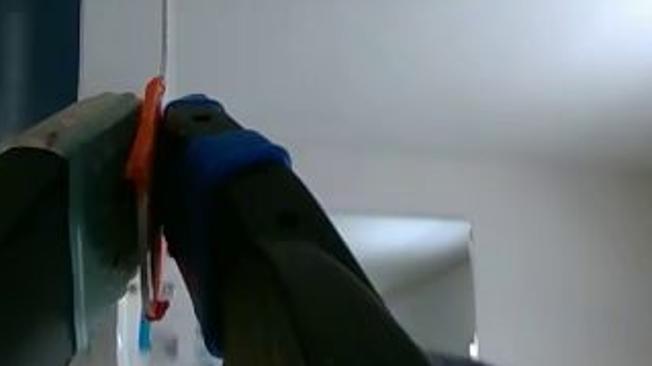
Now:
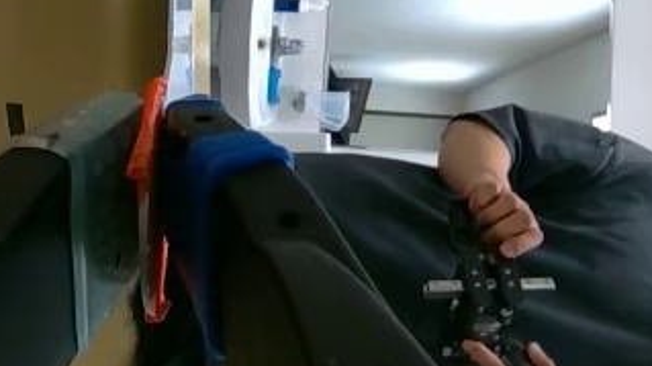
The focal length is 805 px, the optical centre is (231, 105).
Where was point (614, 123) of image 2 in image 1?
[482, 358]
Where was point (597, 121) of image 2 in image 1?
[467, 356]
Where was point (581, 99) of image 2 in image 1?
[450, 333]
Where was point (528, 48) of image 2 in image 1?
[398, 280]
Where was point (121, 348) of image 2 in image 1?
out of view
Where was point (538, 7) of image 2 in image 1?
[404, 242]
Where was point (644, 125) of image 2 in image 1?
[511, 360]
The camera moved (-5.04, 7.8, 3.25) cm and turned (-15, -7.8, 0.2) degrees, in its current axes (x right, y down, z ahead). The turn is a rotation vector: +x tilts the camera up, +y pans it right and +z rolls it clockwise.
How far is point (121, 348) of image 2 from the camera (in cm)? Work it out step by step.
In image 1: out of view, so can't triangulate
Depth ≈ 16.3 cm
